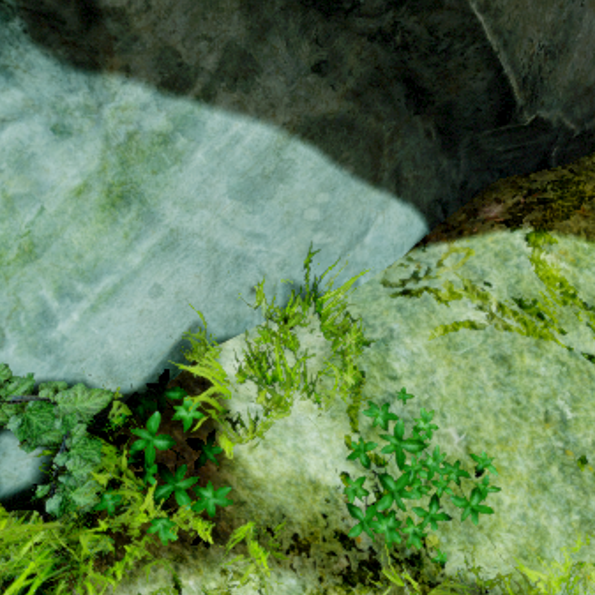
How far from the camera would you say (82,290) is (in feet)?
6.90

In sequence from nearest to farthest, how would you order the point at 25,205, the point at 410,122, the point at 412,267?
the point at 25,205 < the point at 410,122 < the point at 412,267

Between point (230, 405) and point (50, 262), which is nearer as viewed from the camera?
point (50, 262)

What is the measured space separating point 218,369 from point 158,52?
1.31m

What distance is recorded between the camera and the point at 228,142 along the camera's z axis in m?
2.09

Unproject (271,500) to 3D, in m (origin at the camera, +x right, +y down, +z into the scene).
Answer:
(-0.11, 0.83, 2.35)

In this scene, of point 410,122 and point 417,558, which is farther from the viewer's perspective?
point 410,122

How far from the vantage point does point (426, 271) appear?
105 inches

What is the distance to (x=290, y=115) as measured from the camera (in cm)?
215

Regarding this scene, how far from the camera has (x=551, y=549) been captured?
227cm

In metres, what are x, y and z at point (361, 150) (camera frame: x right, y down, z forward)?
(0.27, -0.63, 2.39)

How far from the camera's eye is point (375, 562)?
2.33 metres

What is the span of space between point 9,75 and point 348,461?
1.96 meters

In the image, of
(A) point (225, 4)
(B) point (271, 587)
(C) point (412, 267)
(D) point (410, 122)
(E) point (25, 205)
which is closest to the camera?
(A) point (225, 4)

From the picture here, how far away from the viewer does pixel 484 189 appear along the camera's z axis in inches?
115

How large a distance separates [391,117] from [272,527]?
1787 mm

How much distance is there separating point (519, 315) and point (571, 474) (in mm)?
662

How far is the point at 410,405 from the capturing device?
2.41 meters

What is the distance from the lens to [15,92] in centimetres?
195

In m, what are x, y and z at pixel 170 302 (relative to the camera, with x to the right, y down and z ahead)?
(-0.52, 0.02, 2.30)

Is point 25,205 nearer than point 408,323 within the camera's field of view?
Yes

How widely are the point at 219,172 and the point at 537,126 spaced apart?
1.47 metres

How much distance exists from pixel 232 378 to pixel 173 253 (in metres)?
0.62
